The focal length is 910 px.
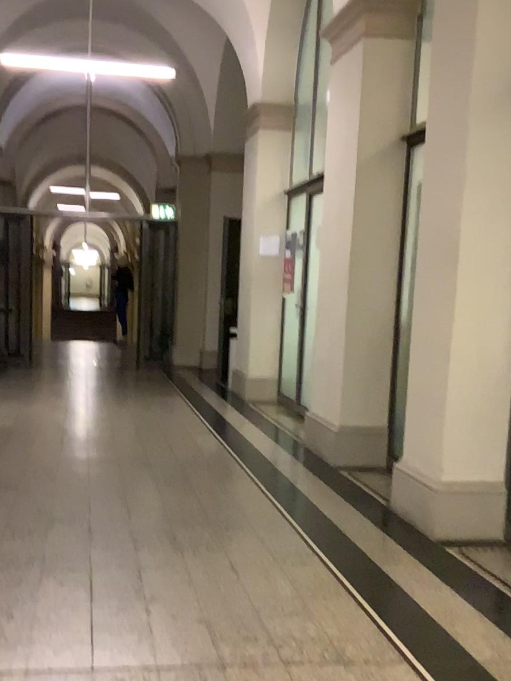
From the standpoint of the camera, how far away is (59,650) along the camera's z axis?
2797 millimetres

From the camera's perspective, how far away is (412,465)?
4.77 metres

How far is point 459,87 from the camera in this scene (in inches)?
178

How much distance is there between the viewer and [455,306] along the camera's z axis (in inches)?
178

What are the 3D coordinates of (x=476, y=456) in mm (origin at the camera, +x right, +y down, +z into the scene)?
(1082, 571, 4502)

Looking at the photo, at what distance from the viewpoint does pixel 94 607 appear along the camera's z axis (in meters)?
3.19

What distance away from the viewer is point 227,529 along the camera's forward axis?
4322 mm

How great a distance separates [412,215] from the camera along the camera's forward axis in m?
4.93

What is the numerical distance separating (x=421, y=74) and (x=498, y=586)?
2.61m

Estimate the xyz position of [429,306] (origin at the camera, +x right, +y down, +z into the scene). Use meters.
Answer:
(0.88, -0.17, 4.72)

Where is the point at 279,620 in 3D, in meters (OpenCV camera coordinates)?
(0.09, 0.99, 3.20)

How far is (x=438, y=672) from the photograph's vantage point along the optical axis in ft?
9.27

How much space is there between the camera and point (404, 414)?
16.2 feet
